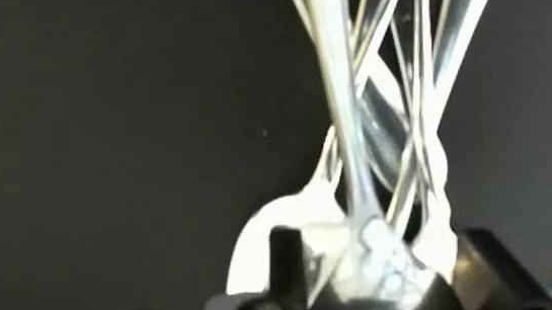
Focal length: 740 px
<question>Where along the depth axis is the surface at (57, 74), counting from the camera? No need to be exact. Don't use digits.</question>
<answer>Two hundred eight millimetres.</answer>
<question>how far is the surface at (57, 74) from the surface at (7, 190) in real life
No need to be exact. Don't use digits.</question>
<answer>Thirty-nine millimetres.</answer>
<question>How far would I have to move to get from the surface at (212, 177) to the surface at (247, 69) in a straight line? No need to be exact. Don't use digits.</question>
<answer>Thirty-three millimetres.</answer>
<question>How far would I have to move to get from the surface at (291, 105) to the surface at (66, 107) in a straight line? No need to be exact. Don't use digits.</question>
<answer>Sixty-four millimetres.</answer>
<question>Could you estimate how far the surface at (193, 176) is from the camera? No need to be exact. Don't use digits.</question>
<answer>Two hundred fifteen millimetres.</answer>
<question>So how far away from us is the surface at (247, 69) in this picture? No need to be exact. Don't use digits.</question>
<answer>Two hundred six millimetres.</answer>
